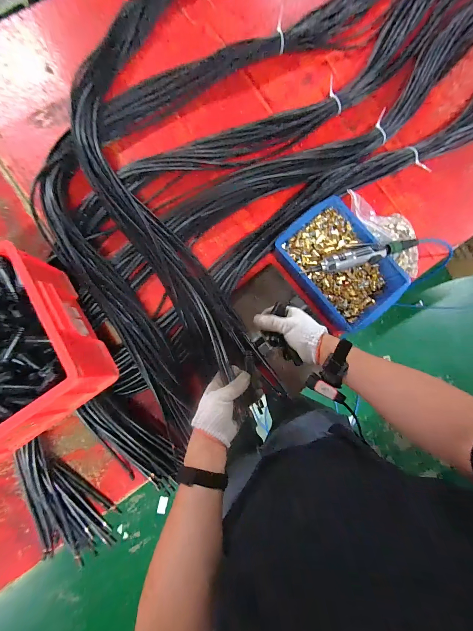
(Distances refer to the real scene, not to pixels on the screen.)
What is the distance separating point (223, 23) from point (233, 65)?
0.595ft

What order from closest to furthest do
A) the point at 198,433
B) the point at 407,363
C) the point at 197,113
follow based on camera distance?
1. the point at 198,433
2. the point at 197,113
3. the point at 407,363

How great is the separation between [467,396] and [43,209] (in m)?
0.89

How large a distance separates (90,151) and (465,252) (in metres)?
1.84

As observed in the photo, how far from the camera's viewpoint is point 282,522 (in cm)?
44.8

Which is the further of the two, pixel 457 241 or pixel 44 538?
pixel 457 241

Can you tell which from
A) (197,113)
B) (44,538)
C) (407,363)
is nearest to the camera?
(44,538)

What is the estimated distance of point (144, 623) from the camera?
0.31 m

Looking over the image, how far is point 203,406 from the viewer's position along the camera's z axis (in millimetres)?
477

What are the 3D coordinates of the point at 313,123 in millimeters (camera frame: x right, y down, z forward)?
(214, -532, 744)

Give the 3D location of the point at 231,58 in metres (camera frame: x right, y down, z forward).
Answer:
(-0.015, -0.714, 0.748)

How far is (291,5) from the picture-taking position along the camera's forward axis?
31.74 inches

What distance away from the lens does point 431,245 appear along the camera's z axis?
75.9 cm

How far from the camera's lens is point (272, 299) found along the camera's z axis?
0.71 m

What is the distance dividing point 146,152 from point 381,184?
0.67m

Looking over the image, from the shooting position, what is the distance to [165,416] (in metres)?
0.61

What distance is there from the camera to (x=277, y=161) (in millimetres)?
764

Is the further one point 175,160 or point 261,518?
point 175,160

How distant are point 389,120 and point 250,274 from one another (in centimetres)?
59.7

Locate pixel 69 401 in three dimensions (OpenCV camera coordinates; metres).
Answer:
(-0.333, 0.170, 0.536)

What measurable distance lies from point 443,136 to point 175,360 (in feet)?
3.09

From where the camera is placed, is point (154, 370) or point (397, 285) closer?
point (154, 370)

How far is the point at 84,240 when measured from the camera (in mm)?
638
